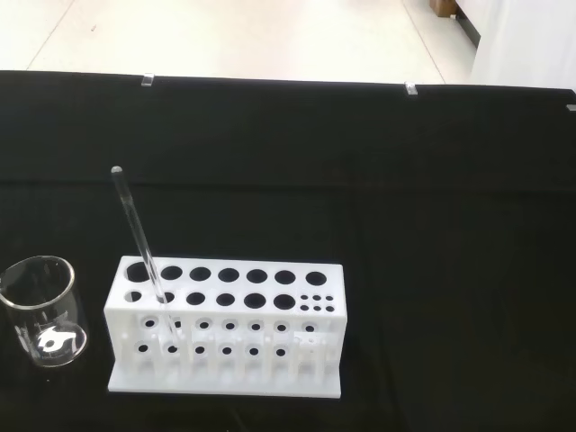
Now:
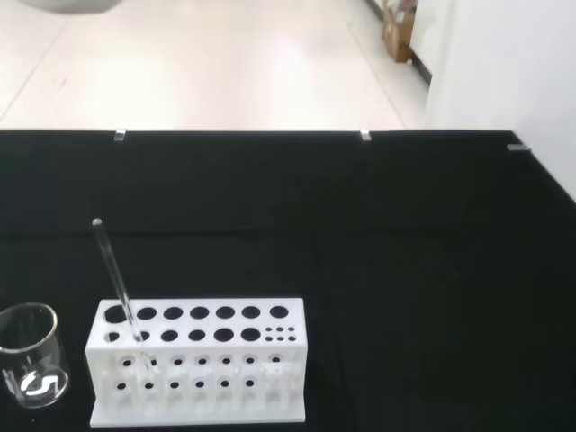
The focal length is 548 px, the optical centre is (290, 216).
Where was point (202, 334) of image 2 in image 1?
[232, 298]
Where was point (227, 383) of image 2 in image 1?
[256, 351]
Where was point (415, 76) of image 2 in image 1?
[458, 31]
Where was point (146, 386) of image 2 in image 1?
[169, 350]
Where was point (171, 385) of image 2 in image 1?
[196, 350]
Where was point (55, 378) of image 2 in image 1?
[72, 335]
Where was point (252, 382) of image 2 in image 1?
[283, 352]
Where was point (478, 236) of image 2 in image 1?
[534, 203]
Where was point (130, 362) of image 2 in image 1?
[152, 322]
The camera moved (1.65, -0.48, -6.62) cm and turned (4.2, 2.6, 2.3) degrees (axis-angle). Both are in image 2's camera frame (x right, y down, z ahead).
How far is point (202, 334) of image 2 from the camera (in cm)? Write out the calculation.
Same point in image 1: (232, 298)
Lens distortion: small
Corrected for the turn = (232, 298) rotated by (-4.2, -2.6, -2.3) degrees = (210, 343)
Disparity in y = 343 − 334 = 9 px, too small to triangulate
Estimated depth ≈ 60.0 cm
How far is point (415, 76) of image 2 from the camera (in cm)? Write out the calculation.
Same point in image 1: (458, 31)
Lens distortion: small
Corrected for the turn = (458, 31) rotated by (-4.2, -2.6, -2.3) degrees = (421, 71)
Disparity in x = 421 − 415 = 6 px, too small to triangulate
Estimated depth ≈ 338.6 cm
